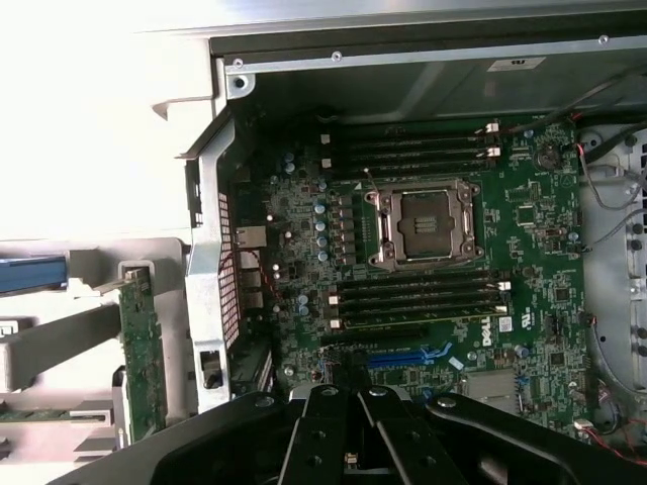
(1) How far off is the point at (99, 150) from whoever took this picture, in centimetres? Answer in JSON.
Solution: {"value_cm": 36.6}
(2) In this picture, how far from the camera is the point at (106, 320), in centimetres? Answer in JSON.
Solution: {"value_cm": 34.9}
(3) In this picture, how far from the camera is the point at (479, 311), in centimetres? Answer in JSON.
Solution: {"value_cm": 34.0}
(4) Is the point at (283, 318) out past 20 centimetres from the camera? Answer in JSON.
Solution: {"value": true}
